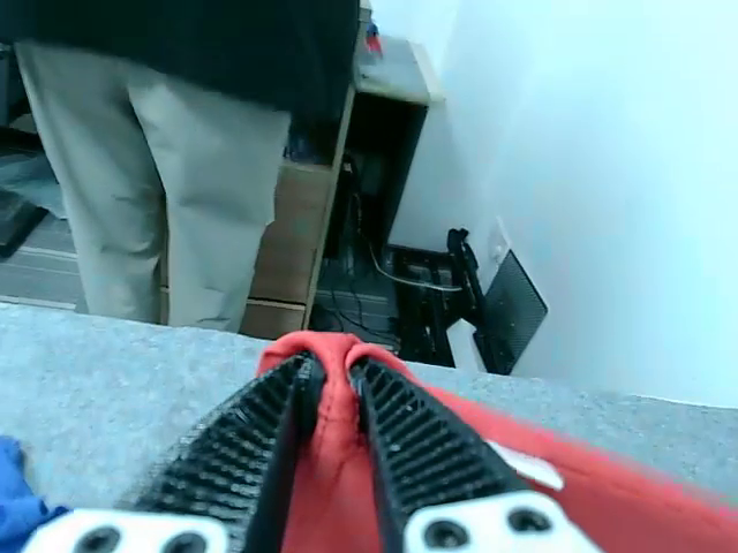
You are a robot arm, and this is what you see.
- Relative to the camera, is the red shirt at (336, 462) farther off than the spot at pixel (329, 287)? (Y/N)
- N.
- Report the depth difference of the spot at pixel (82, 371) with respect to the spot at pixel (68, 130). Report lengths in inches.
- About -7.6 inches.
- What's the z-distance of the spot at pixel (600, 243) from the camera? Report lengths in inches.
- About 37.3 inches.
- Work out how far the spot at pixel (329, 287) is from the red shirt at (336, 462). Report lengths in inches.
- About 55.6 inches.
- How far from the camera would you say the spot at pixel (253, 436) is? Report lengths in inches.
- About 3.8 inches.
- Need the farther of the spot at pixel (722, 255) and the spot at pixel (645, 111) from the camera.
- The spot at pixel (645, 111).
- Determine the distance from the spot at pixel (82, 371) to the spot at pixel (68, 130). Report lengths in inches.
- About 14.7 inches.
